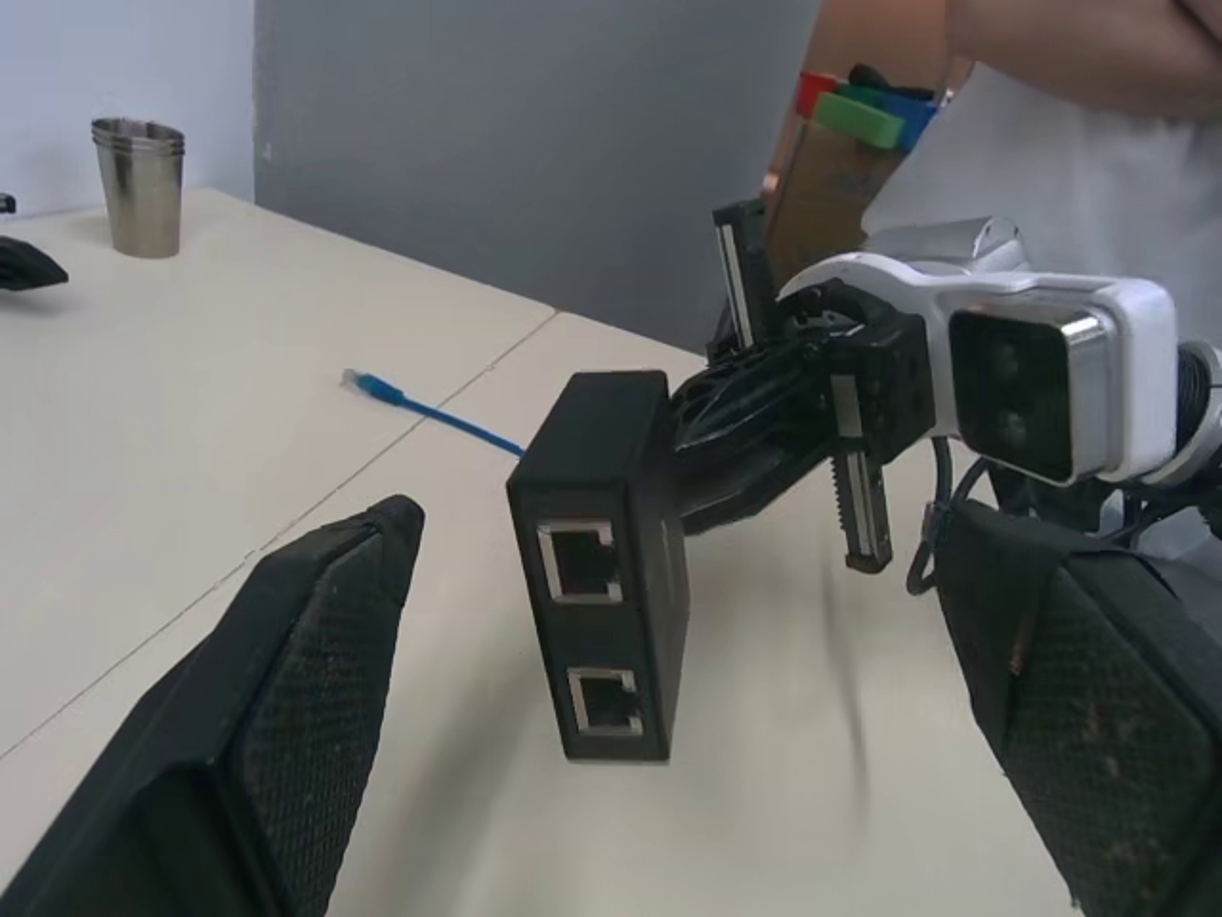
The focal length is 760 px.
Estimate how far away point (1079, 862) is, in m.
0.072
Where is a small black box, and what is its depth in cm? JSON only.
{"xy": [592, 486], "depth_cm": 11.9}
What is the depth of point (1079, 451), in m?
0.157
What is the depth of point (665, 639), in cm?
14.2
